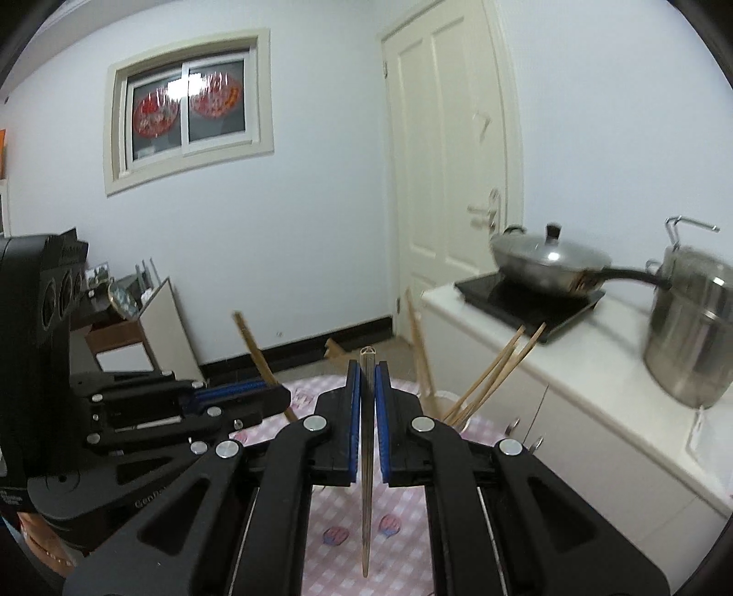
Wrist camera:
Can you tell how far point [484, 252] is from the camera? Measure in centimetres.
It's about 109.3 cm away.
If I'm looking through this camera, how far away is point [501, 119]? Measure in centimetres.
79.1 cm or so.
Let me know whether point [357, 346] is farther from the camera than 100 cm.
Yes
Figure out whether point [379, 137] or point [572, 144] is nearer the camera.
Point [572, 144] is nearer.
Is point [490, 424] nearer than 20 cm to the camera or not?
No
